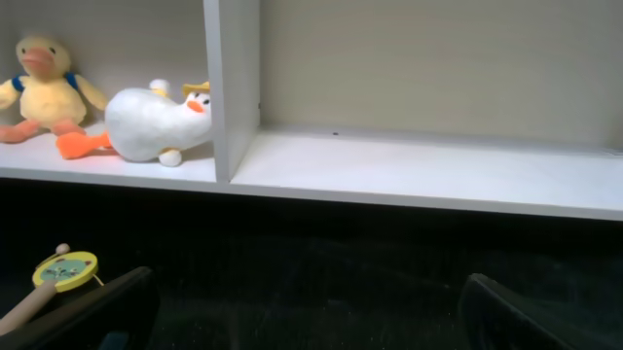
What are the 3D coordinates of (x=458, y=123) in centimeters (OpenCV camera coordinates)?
(22.1, -8.1, 47.4)

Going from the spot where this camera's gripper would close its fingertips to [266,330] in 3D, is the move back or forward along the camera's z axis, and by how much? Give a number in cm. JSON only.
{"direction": "forward", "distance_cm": 17.6}

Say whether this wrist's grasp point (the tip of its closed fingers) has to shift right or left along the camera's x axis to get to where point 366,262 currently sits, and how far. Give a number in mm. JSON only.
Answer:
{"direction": "right", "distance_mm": 63}

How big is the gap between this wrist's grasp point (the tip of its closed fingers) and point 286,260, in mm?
262

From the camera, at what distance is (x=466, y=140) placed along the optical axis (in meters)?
0.460

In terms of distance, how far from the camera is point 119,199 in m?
0.448

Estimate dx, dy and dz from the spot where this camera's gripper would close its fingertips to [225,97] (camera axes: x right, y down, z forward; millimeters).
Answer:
(-75, -101, 181)

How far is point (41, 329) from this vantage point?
0.207 feet

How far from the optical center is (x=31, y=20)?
16.06 inches

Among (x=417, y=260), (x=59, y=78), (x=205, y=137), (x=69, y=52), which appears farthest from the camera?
(x=69, y=52)

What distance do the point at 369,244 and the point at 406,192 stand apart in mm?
96

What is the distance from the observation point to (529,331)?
0.069 m

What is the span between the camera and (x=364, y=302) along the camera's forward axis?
1.007ft

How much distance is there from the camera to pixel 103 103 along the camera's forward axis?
43.1cm

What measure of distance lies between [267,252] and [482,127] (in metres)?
0.364

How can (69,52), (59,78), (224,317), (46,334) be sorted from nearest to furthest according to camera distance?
1. (46,334)
2. (224,317)
3. (59,78)
4. (69,52)

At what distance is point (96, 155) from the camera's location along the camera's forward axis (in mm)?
345

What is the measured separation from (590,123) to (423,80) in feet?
0.851

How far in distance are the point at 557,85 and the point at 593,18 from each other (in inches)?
3.28

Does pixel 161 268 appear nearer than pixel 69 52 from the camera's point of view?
Yes

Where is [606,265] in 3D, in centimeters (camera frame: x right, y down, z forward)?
(34.3, 10.1, 36.5)

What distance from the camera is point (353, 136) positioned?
1.472 feet

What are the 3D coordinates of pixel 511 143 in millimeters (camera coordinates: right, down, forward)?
(295, -51, 463)

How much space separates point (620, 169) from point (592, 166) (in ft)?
0.111

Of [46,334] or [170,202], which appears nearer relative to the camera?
[46,334]

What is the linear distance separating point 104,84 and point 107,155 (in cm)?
15.5

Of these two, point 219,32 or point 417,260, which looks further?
point 417,260
